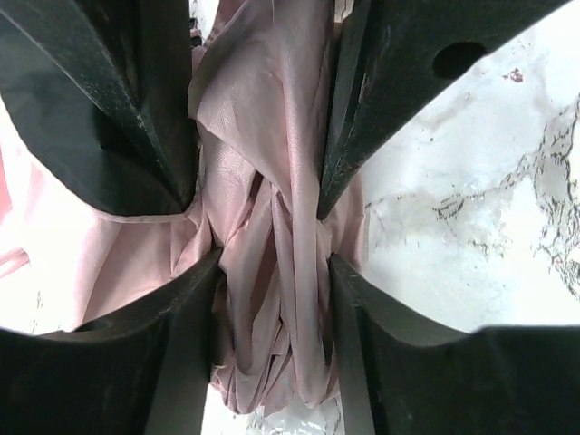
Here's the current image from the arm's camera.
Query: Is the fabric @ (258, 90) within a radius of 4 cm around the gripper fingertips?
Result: no
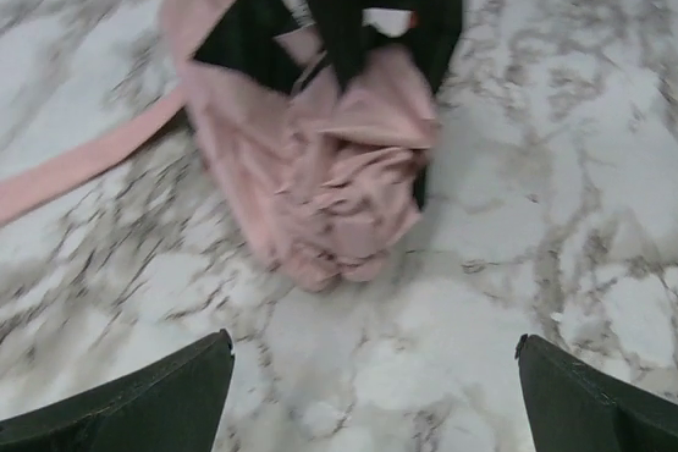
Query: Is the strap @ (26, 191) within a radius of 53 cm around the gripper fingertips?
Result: yes
